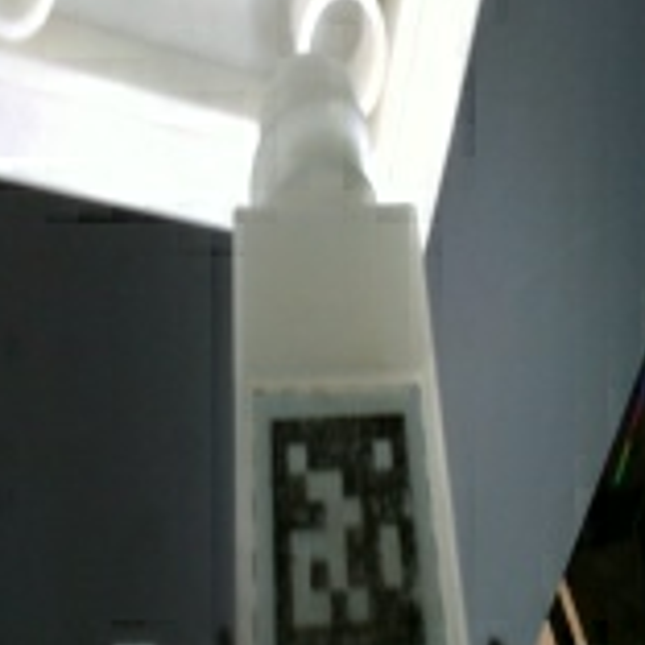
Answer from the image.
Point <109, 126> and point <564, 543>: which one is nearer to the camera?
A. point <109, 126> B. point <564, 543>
A
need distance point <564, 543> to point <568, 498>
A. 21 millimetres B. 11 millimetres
A
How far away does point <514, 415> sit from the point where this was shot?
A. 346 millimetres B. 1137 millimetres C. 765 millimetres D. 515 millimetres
A
